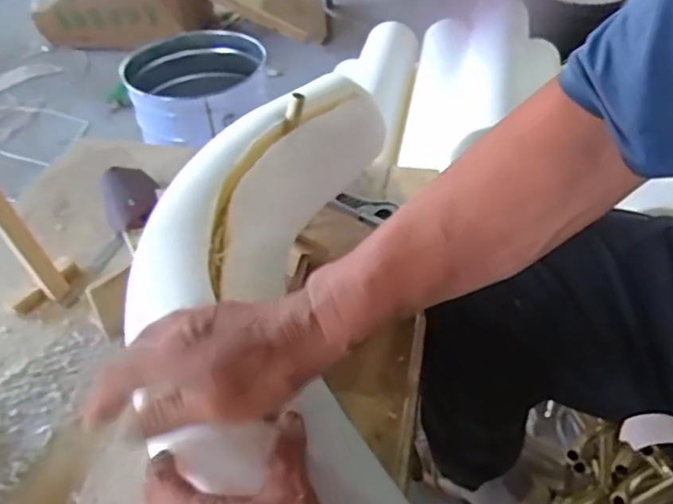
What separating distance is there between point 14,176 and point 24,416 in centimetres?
120.1

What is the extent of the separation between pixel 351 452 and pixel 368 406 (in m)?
0.203

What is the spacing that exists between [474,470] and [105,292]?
49.8 cm

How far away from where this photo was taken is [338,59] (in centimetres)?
206.0

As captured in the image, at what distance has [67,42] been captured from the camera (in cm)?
194.2

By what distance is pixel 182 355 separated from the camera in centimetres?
33.9

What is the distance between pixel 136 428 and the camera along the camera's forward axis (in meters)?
0.355

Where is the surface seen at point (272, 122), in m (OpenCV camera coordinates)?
(-0.068, -0.141, 0.637)

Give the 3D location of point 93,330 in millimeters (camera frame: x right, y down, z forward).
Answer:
(-275, 88, 696)

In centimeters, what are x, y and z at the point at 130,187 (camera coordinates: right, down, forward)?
(-28.6, -9.1, 84.2)

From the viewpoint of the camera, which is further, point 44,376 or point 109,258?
point 109,258

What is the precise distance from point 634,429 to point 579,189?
17.2 centimetres

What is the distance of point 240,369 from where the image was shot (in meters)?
0.337

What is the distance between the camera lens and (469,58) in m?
1.459

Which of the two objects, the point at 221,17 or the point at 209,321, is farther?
the point at 221,17

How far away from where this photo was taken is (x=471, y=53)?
57.65 inches

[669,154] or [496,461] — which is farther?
[496,461]

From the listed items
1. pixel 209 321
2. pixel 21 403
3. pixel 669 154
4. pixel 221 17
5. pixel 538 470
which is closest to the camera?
pixel 669 154

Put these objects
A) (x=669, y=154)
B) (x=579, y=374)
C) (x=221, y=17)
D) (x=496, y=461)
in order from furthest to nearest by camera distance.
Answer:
(x=221, y=17), (x=496, y=461), (x=579, y=374), (x=669, y=154)

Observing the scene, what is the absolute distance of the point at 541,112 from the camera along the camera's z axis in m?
0.352

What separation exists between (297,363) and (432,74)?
4.046ft

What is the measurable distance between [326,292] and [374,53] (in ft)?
3.569

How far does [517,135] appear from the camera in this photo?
352mm
